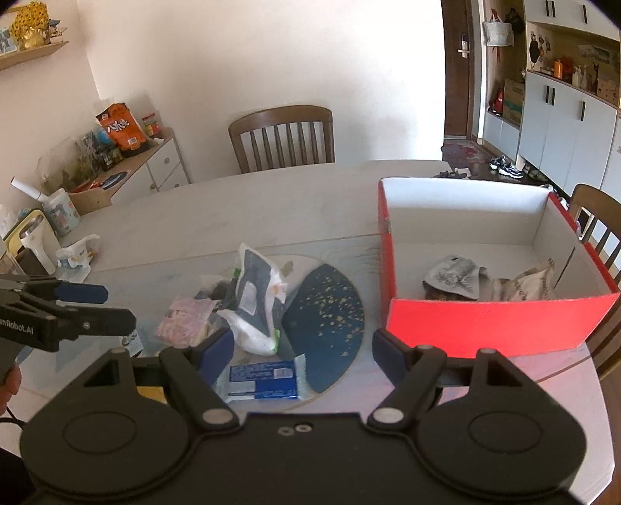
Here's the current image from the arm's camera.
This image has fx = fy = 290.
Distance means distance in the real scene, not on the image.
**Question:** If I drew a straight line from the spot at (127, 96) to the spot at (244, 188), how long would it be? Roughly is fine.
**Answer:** I get 40 inches.

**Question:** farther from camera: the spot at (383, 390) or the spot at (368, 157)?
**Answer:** It would be the spot at (368, 157).

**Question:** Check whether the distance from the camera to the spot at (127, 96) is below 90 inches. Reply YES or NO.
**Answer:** YES

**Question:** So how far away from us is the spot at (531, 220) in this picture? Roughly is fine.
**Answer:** 14 inches, roughly.

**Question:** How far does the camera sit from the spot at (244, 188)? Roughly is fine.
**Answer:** Estimated at 25 inches.

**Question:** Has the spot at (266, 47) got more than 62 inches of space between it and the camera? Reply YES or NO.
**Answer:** NO

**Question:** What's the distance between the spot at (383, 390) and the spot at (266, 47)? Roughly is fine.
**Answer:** Somewhere around 49 inches.

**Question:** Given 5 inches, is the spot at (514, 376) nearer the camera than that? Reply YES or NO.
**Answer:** YES

